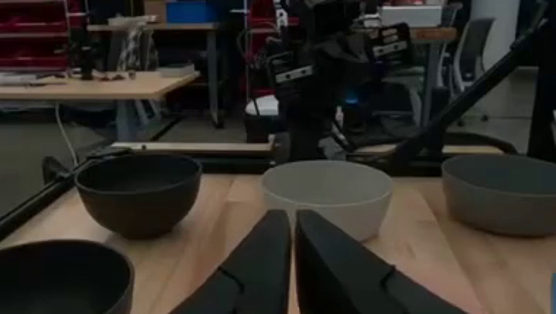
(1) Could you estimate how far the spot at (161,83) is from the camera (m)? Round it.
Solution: 2.33
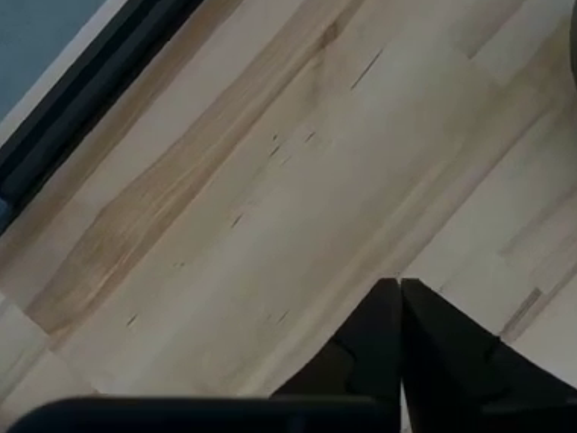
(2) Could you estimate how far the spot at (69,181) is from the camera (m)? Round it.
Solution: 0.29
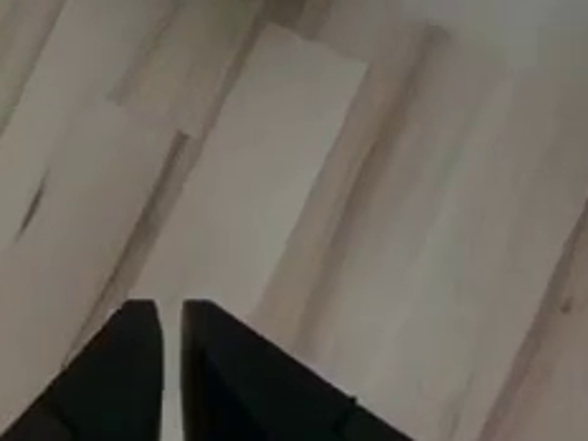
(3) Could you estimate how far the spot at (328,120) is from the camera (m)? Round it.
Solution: 0.32
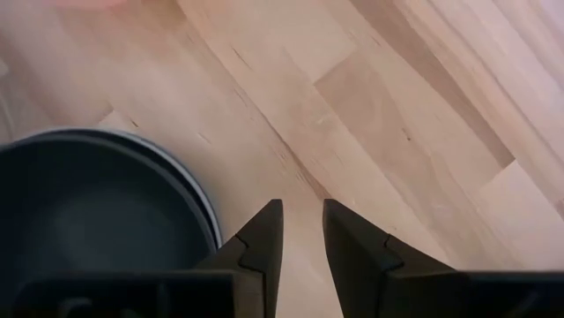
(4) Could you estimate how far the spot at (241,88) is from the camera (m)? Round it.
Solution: 0.23
